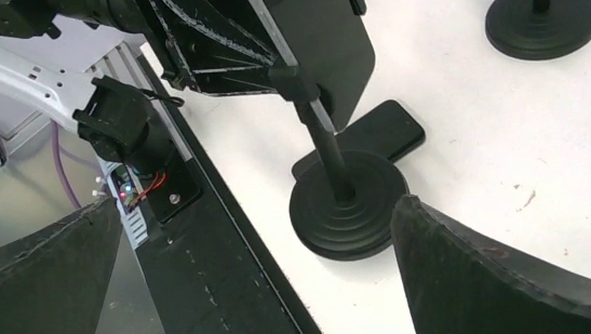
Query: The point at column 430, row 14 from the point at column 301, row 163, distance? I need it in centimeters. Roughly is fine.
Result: 26 cm
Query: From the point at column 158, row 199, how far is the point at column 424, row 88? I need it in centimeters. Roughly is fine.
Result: 36 cm
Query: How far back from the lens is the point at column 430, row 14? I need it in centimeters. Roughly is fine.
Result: 60 cm
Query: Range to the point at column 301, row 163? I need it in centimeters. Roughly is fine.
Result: 55 cm
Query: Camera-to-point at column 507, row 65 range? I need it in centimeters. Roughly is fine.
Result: 53 cm
